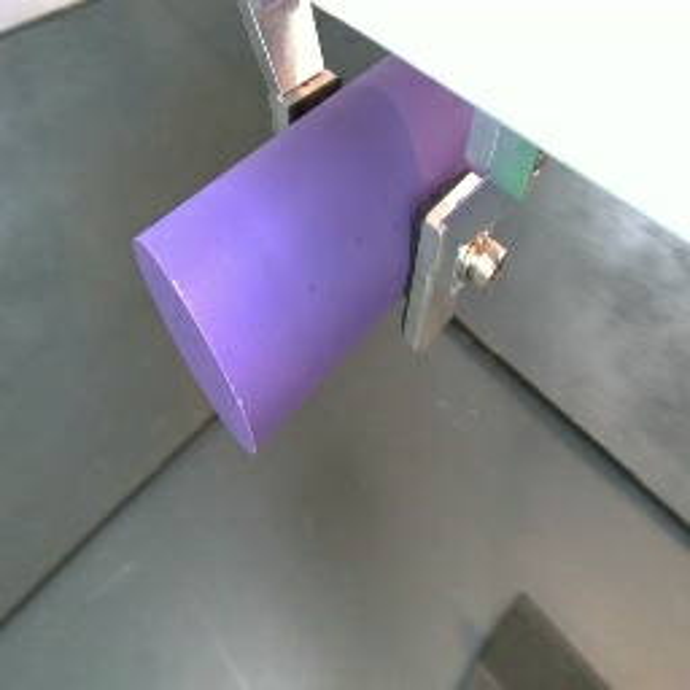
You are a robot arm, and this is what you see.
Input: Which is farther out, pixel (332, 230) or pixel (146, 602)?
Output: pixel (146, 602)
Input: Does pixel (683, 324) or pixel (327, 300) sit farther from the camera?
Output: pixel (683, 324)
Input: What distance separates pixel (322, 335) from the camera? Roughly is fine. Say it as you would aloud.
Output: twelve centimetres
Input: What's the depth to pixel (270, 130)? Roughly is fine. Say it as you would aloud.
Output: thirty-two centimetres
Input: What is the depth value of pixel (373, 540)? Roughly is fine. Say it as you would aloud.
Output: twenty-eight centimetres
